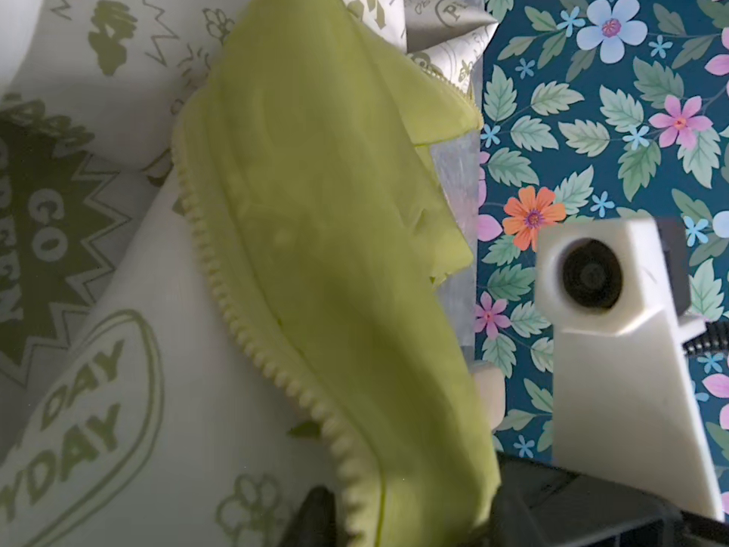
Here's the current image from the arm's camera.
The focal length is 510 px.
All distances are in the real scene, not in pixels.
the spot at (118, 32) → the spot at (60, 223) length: 0.062 metres.
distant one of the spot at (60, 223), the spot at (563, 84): The spot at (563, 84).
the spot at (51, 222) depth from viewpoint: 0.174 metres.
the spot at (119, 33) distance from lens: 0.152 metres.
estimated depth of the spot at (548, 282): 0.139 metres.
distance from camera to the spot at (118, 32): 0.151 metres.
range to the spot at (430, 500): 0.090 metres.
